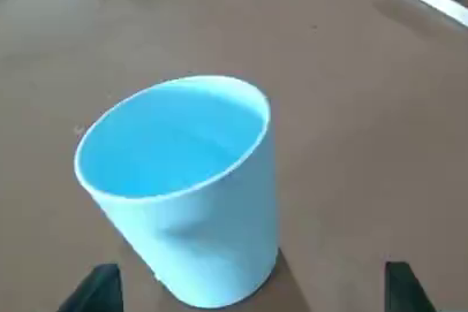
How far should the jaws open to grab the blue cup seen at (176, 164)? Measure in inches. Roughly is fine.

Approx. 3 inches

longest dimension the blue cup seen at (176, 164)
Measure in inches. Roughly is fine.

Approx. 4 inches

